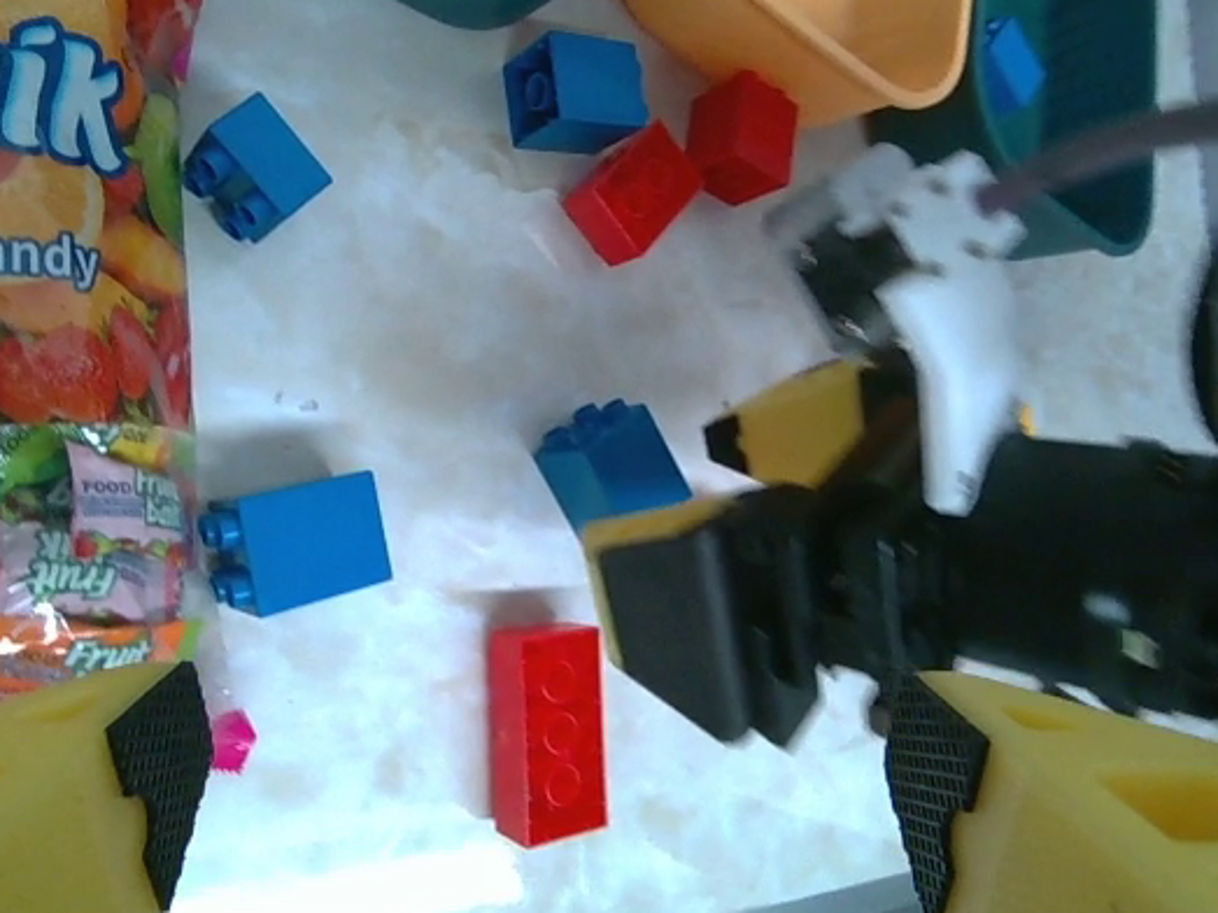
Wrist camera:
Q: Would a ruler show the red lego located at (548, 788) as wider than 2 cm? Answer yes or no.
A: yes
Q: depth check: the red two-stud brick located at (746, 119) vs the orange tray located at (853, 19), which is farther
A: orange tray
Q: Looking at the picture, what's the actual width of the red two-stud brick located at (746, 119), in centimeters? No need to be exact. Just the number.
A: 4
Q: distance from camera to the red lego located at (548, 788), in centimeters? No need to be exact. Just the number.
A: 29
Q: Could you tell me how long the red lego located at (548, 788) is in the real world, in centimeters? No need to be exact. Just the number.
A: 7
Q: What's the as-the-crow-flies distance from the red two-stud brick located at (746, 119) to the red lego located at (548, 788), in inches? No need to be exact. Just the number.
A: 10
